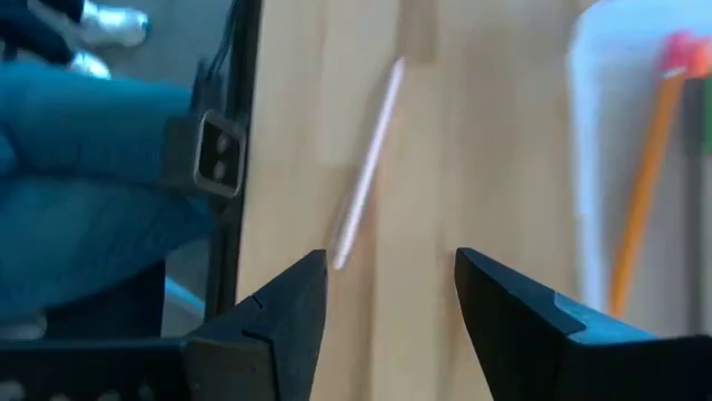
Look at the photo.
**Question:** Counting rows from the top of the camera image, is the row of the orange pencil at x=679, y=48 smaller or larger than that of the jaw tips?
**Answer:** smaller

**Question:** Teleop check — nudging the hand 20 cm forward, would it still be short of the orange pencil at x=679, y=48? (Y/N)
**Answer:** N

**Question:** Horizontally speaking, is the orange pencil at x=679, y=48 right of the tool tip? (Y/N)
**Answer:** Y

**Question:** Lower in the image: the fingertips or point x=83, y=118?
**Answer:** the fingertips

